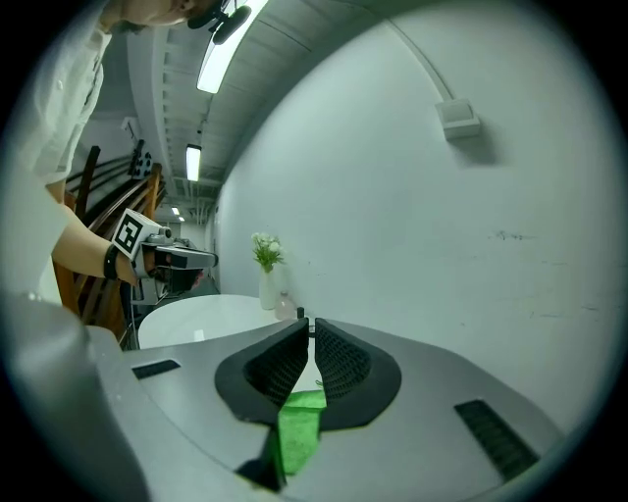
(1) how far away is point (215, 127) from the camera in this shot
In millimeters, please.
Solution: About 1415 mm from the camera.
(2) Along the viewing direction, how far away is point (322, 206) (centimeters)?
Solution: Looks like 53.3 cm.
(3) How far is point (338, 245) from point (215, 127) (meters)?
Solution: 2.322 m
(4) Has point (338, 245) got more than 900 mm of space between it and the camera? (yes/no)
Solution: no
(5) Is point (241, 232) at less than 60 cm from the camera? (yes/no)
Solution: no
